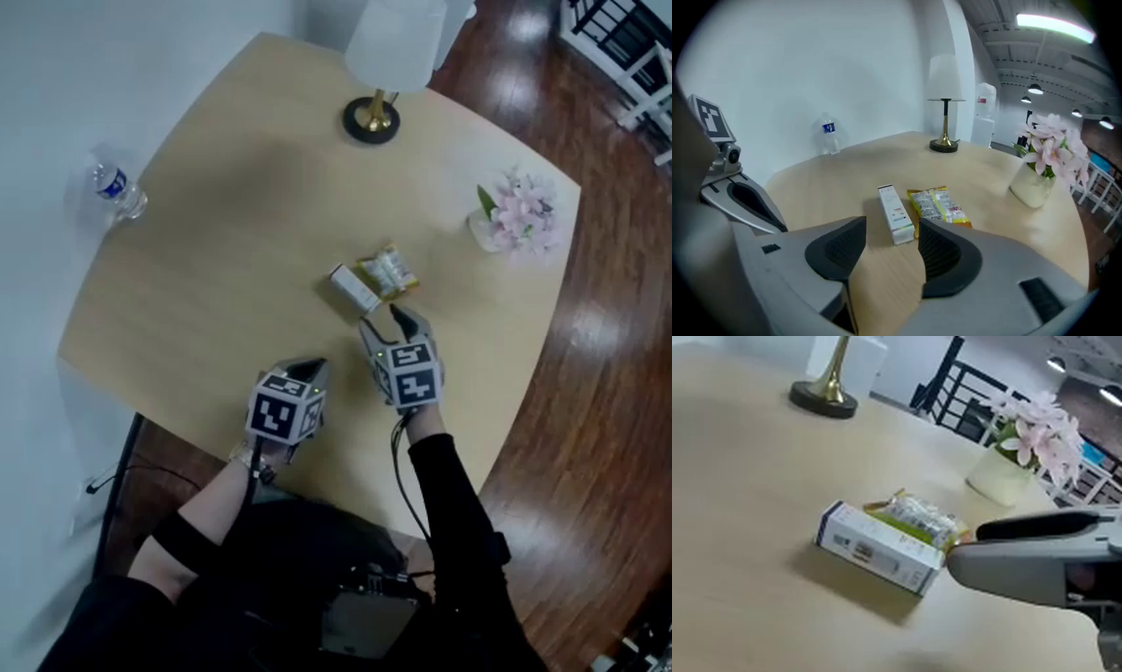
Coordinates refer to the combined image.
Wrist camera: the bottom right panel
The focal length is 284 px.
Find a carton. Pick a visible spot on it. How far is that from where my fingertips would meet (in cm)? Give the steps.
Where the fingertips would meet: at (948, 668), depth ~ 11.0 cm
Carton: at (877, 546), depth ~ 22.2 cm
Ahead = object depth - fingertip depth = 22.2 - 11.0 = 11.2 cm
Right of the fingertips ~ -4.8 cm
Down from the fingertips ~ -4.7 cm
Straight-line distance = sqrt(ahead**2 + right**2 + down**2) = sqrt(11.2**2 + (-4.8)**2 + (-4.7)**2) = 13.1 cm
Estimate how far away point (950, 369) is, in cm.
378.0
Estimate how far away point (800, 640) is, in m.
0.165
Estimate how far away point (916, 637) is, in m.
0.208
